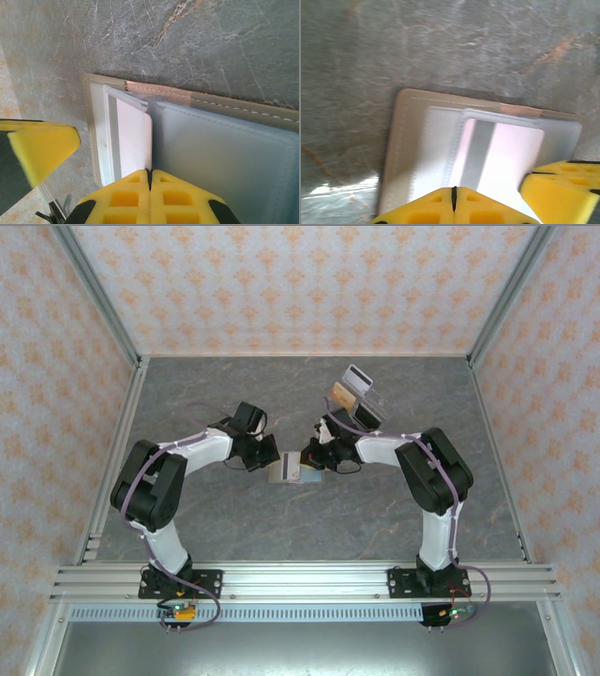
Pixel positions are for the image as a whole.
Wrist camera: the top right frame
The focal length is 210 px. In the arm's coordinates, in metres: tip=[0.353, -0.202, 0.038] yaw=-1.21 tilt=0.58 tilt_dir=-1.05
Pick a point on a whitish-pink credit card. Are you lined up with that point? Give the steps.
Whitish-pink credit card: at (511, 154)
Going straight down, the gripper lands at: (431, 174)
Offset right in the picture ≈ 0.053 m
Offset up in the picture ≈ -0.003 m
Picture right, in the arm's axes = (cos(yaw), sin(yaw)) = (cos(-1.21), sin(-1.21)) = (0.353, -0.936)
Picture up, in the arm's axes = (-sin(yaw), cos(yaw)) = (0.936, 0.353)
Move = offset right * picture right + offset up * picture up = 0.053 * (0.353, -0.936) + (-0.003) * (0.936, 0.353) = (0.016, -0.051) m
New position = tip + move = (0.353, -0.202) + (0.016, -0.051) = (0.369, -0.253) m
Distance to move = sqrt(0.016^2 + (-0.051)^2) = 0.053 m
Lined up (within 0.02 m)? 0.053 >= 0.02, so no
